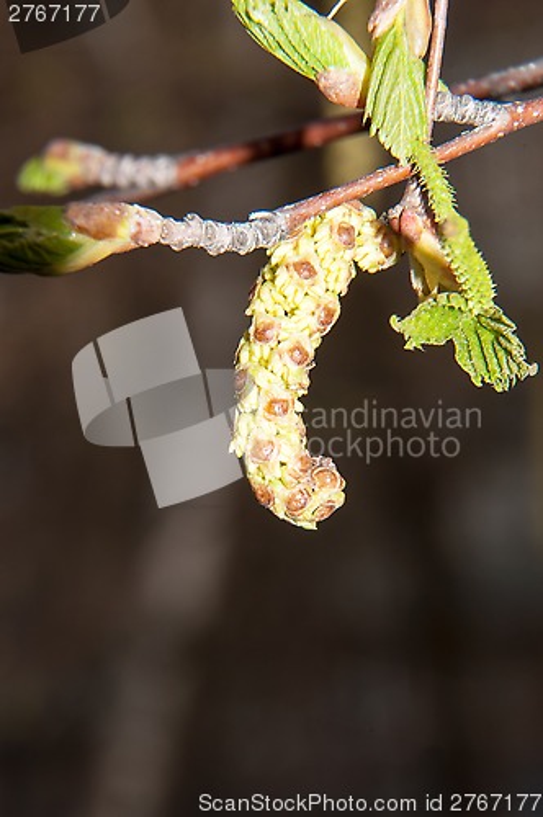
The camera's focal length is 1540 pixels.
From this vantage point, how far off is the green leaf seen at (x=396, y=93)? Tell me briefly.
Somewhere near 13.7 cm.

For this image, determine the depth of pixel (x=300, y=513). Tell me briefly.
About 14.7 cm from the camera.

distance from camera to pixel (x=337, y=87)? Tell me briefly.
Estimated at 14.2 cm.

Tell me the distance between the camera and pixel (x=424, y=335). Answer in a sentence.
Pixel (x=424, y=335) sits about 13.6 cm away.

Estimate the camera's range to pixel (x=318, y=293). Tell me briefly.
Roughly 15.1 cm.

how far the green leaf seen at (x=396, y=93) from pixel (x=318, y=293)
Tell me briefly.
Estimated: 2.3 cm.

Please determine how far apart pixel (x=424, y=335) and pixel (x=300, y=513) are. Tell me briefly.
2.3 cm or so.

